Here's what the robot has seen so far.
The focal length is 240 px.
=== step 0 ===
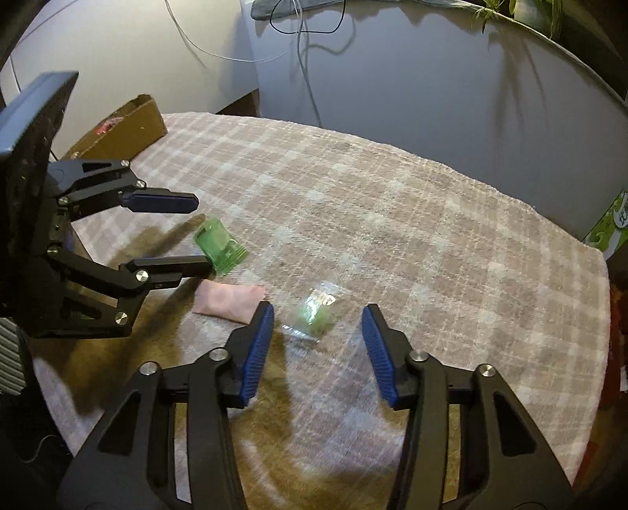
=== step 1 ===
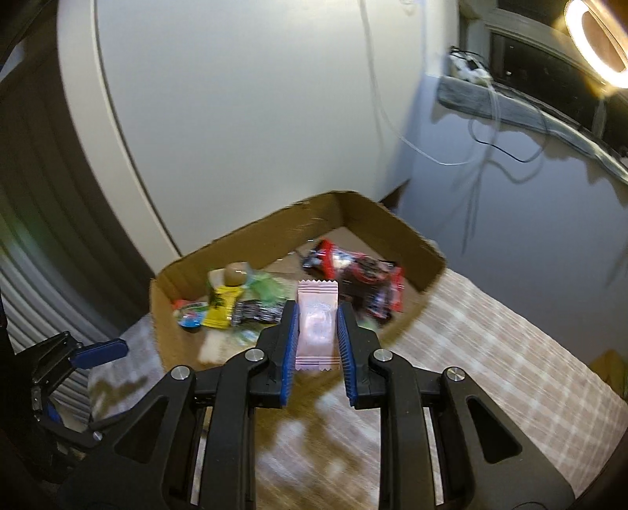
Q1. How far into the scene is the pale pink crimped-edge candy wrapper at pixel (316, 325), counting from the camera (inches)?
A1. 4.7

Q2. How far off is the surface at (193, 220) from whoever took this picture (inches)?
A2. 10.4

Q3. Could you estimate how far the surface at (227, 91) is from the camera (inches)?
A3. 8.3

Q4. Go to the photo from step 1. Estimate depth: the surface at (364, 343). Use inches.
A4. 3.4

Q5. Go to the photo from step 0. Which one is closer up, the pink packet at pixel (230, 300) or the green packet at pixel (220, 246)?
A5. pink packet

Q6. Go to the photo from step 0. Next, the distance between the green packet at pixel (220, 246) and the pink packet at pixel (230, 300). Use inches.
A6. 1.6

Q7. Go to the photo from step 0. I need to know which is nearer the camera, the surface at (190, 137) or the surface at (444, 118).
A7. surface at (190, 137)

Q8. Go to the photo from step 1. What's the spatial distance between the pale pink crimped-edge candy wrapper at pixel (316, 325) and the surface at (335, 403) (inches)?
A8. 4.4

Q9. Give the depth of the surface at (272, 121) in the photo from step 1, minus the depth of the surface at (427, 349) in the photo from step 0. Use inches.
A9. 6.5

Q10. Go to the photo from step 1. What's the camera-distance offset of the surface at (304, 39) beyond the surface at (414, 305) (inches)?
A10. 2.1

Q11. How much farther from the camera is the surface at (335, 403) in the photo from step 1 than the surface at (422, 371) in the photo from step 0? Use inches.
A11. 4.3

